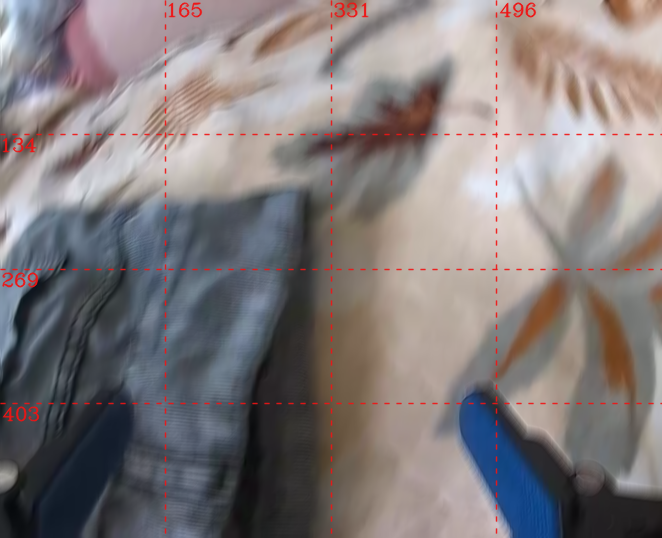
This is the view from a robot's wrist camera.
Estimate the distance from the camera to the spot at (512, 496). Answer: approximately 76 millimeters
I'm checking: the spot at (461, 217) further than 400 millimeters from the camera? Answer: nope
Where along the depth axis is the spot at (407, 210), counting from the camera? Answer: approximately 219 millimeters
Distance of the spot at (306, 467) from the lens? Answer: approximately 152 millimeters
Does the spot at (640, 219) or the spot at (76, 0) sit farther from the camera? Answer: the spot at (76, 0)
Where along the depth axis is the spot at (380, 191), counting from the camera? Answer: approximately 234 millimeters
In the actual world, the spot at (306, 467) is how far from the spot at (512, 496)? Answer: approximately 95 millimeters
